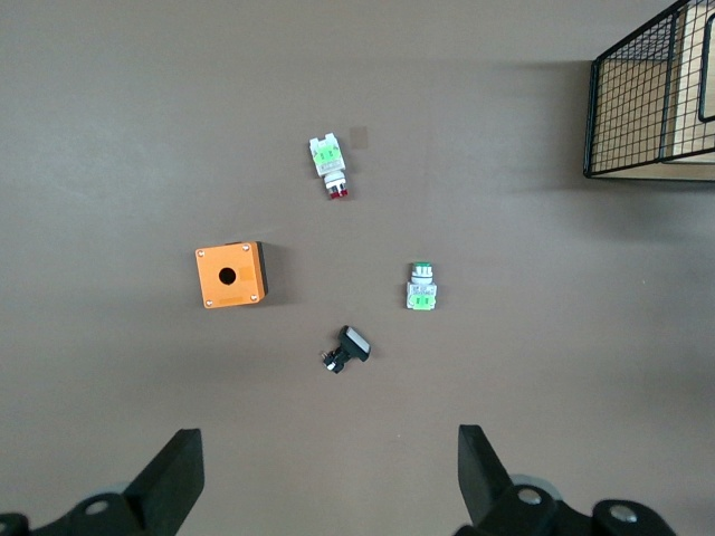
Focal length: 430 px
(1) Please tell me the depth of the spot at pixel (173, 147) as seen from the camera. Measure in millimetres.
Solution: 586 millimetres.
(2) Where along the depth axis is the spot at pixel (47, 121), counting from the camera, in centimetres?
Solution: 57.8 centimetres.
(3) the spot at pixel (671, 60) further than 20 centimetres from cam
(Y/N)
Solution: Y.
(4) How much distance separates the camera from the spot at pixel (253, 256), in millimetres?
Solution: 545 millimetres.
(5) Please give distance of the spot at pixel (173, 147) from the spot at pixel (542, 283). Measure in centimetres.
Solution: 54.7 centimetres.
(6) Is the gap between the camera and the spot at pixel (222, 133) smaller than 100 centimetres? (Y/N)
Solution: Y.
